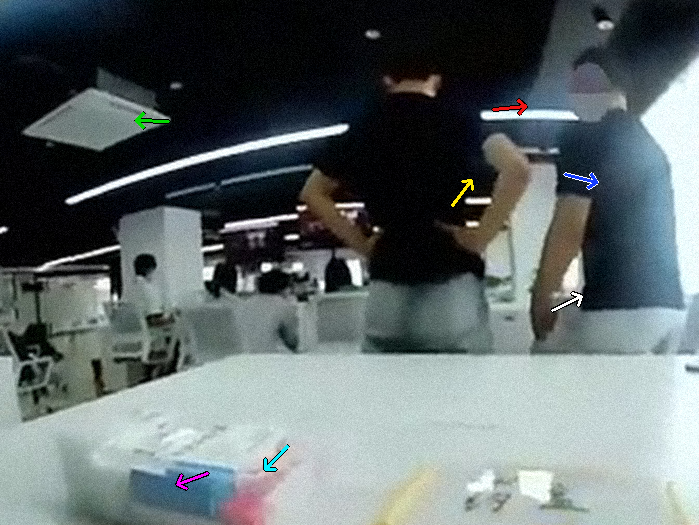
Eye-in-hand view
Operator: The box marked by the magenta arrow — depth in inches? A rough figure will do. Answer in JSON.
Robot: {"result_in": 11}
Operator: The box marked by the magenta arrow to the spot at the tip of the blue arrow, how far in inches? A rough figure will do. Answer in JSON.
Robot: {"result_in": 50}
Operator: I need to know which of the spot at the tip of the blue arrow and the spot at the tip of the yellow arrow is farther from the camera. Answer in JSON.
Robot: {"result": "spot at the tip of the yellow arrow"}
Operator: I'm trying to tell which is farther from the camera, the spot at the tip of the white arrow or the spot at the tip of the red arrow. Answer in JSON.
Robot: {"result": "spot at the tip of the red arrow"}
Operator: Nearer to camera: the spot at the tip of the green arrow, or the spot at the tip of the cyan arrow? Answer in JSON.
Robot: {"result": "spot at the tip of the cyan arrow"}
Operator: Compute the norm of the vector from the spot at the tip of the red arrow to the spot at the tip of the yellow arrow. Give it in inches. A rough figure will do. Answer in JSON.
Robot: {"result_in": 138}
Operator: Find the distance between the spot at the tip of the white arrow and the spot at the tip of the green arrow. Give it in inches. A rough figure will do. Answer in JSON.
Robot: {"result_in": 138}
